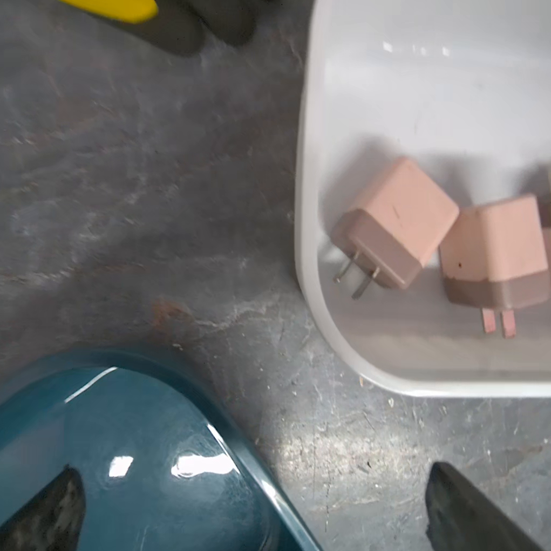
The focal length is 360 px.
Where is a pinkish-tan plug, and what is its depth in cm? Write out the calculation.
Location: (391, 231)
Edge pixels: (354, 203), (424, 266)
Apparent span = √((424 - 354)² + (266 - 203)²) = 94 px
Real span ≈ 4.2 cm
Distance = focal length × real span / apparent span = 360 × 4.2 / 94 = 16.1 cm
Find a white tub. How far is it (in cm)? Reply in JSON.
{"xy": [484, 78], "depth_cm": 18.9}
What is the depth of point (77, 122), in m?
0.174
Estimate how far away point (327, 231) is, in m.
0.189
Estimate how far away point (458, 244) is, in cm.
18.3
